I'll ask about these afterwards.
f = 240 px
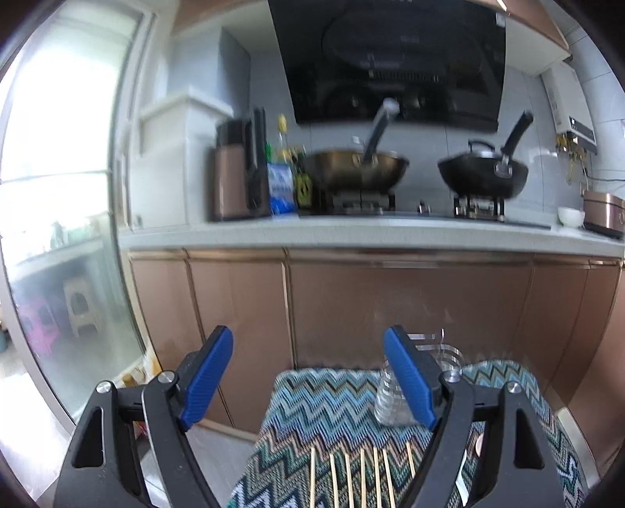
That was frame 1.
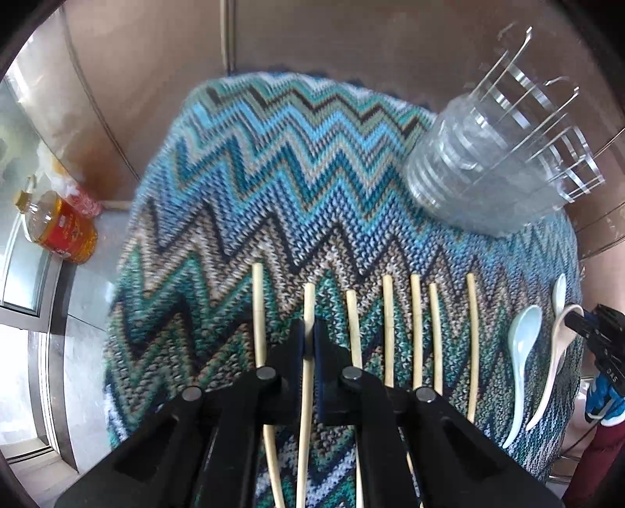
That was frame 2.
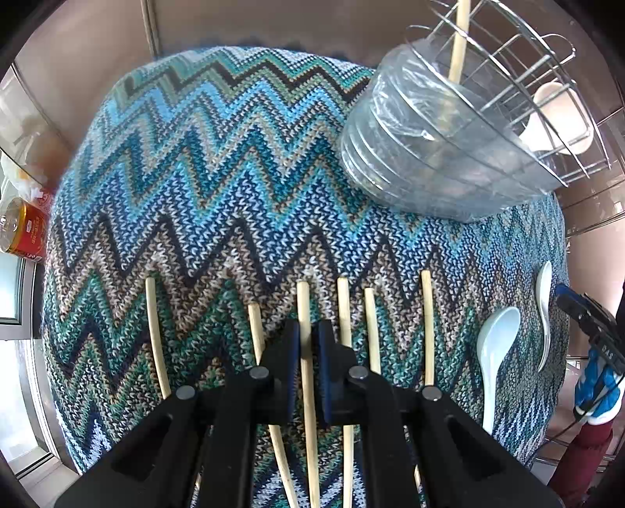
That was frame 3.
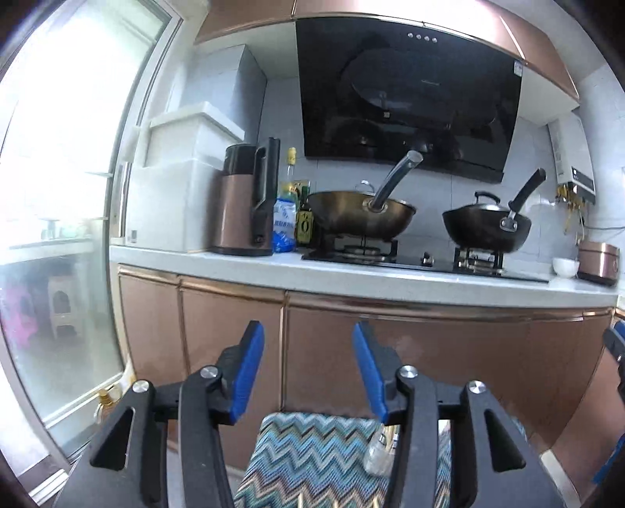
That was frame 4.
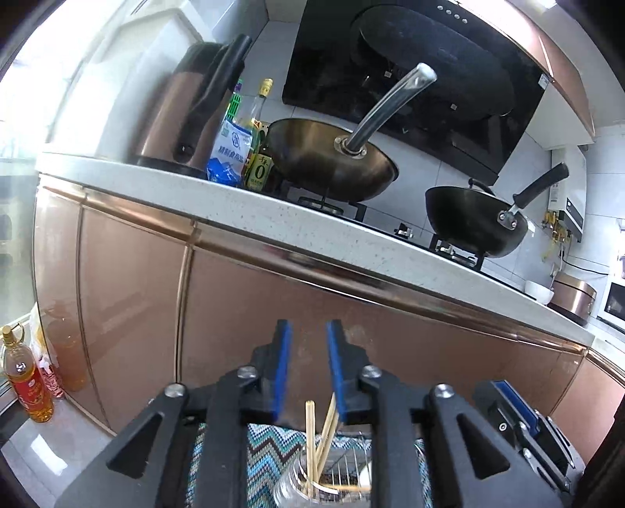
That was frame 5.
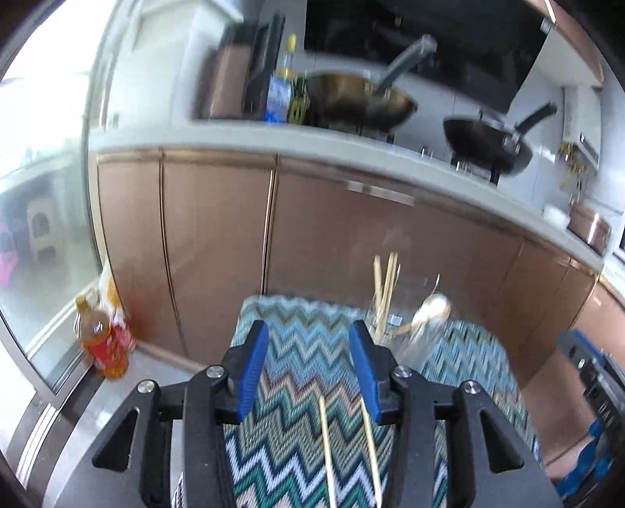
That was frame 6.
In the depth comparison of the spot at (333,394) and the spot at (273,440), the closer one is the spot at (273,440).
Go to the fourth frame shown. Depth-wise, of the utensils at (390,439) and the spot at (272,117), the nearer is the utensils at (390,439).
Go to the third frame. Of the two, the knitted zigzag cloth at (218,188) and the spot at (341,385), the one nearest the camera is the spot at (341,385).
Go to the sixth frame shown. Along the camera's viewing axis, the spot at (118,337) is 0.631 m out.
